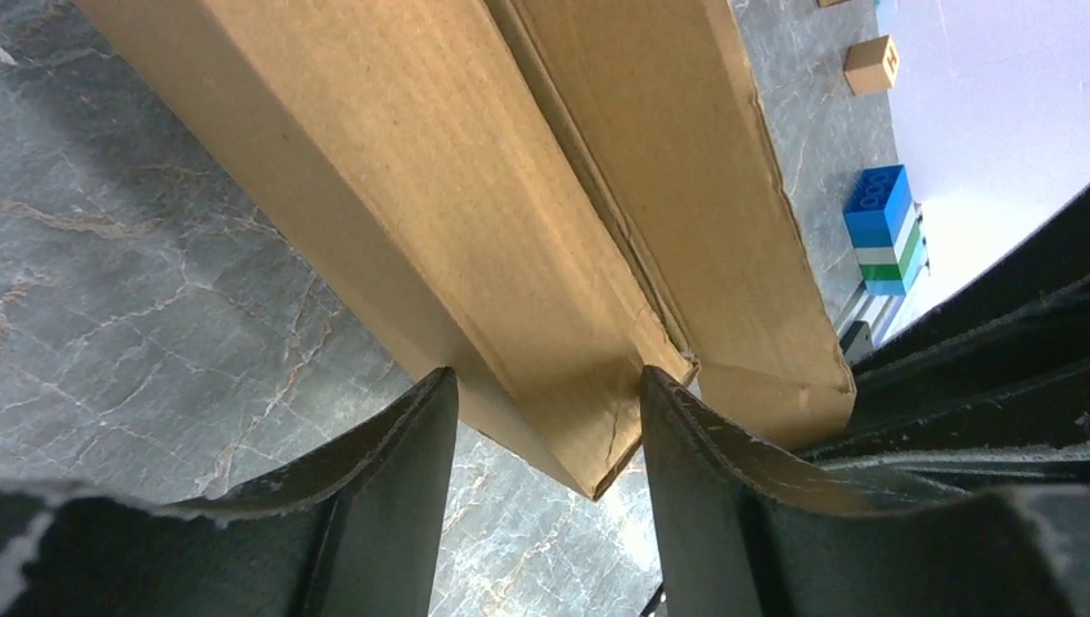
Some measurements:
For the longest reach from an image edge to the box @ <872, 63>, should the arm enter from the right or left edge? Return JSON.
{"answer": "left"}
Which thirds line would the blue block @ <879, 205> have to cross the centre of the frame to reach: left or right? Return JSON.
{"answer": "left"}
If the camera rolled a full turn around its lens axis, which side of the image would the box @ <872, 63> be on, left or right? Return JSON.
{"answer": "right"}
